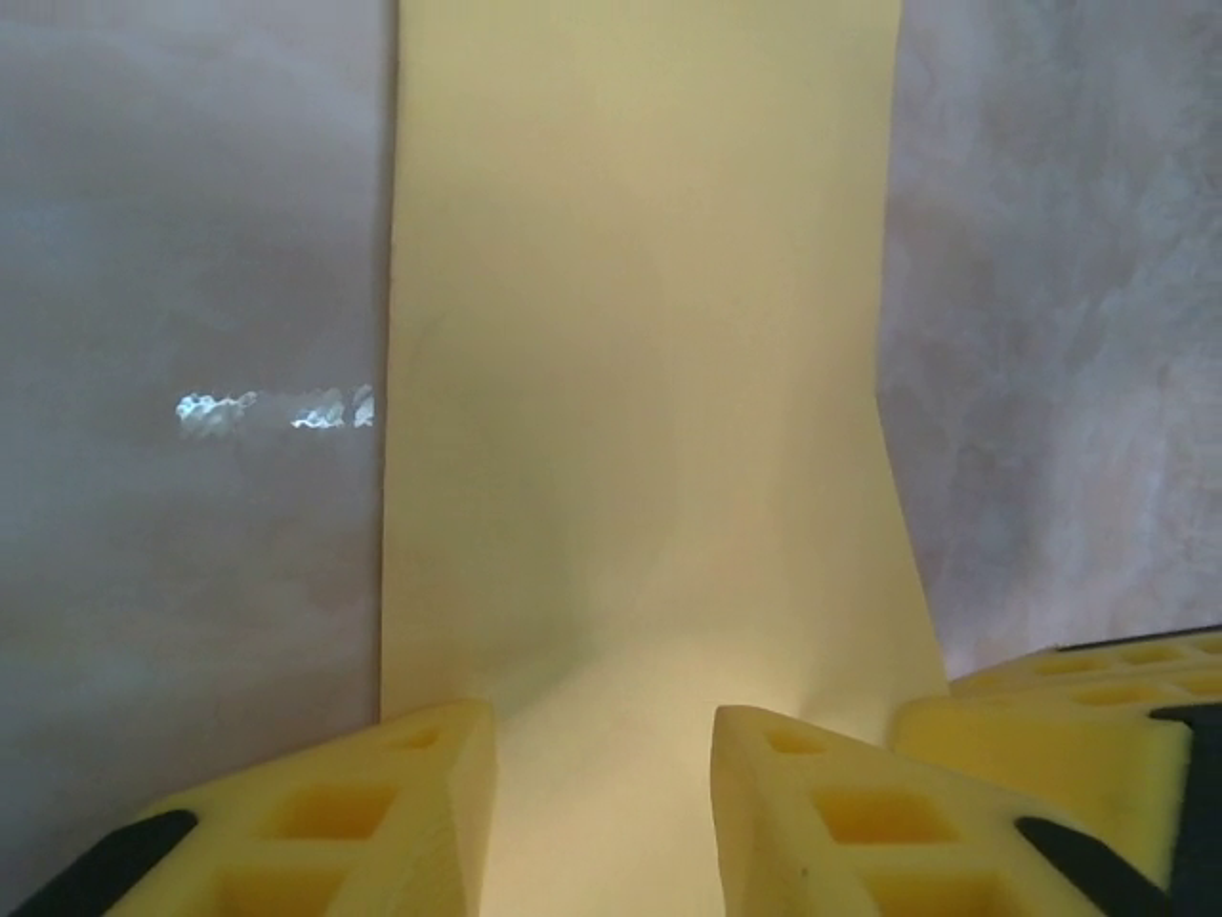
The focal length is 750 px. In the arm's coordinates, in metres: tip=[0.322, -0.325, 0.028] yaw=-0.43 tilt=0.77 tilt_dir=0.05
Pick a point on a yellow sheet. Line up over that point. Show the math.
Yellow sheet: pixel (646, 526)
Going straight down, the gripper lands at: (542, 703)
Error right in the image ≈ 0.019 m
Error up in the image ≈ 0.023 m
Image right, in the arm's axes = (cos(yaw), sin(yaw)) = (cos(-0.43), sin(-0.43)) = (0.909, -0.417)
Image up, in the arm's axes = (-sin(yaw), cos(yaw)) = (0.417, 0.909)
Move = error right × image right + error up × image up = 0.019 × (0.909, -0.417) + 0.023 × (0.417, 0.909) = (0.027, 0.013) m
Goal = tip + move = (0.322, -0.325) + (0.027, 0.013) = (0.349, -0.312) m
Length of the move = √(0.027² + 0.013²) = 0.030 m
Lined up before the move (within 0.02 m)? 0.030 ≥ 0.02, so no
